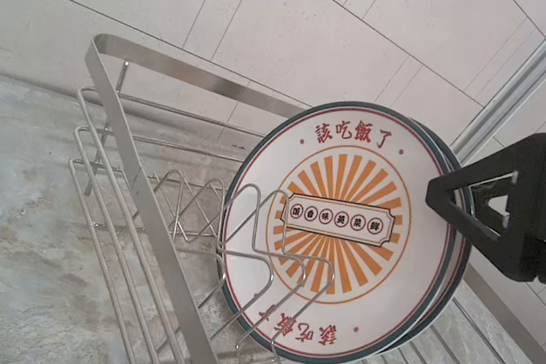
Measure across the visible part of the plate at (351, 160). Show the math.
Real size ≈ 17.7 cm
Edge pixels: (337, 363), (346, 102)
Size in the image = sqrt((346 - 337)^2 + (363 - 102)^2) = 261 px
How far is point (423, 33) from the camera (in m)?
0.618
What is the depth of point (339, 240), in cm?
31.8
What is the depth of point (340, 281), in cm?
30.8
